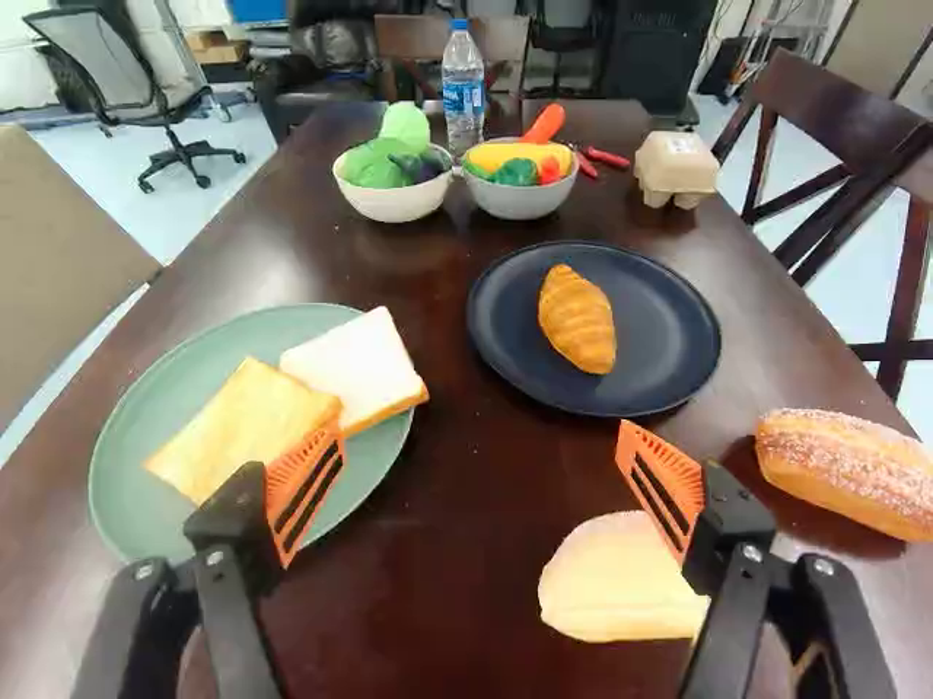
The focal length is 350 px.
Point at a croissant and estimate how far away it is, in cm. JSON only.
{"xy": [580, 318], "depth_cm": 32.3}
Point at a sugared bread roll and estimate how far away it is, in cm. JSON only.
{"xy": [853, 474], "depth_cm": 22.0}
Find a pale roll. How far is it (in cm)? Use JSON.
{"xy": [621, 586], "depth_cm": 17.2}
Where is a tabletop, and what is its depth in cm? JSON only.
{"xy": [467, 584], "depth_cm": 22.6}
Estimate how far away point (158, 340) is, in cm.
36.7
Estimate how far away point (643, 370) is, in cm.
33.1
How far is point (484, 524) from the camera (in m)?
0.249
